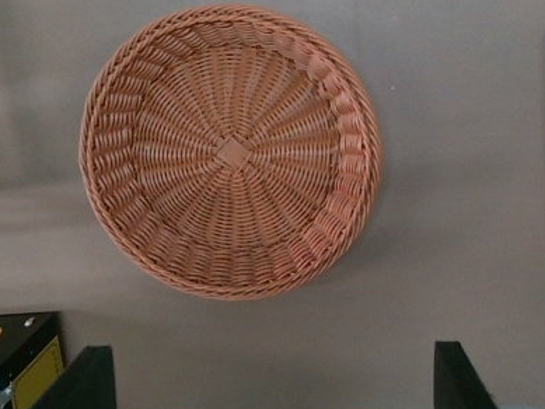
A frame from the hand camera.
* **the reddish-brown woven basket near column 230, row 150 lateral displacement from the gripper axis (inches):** 2.8 to the left
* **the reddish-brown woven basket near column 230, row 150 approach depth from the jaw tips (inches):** 16.3
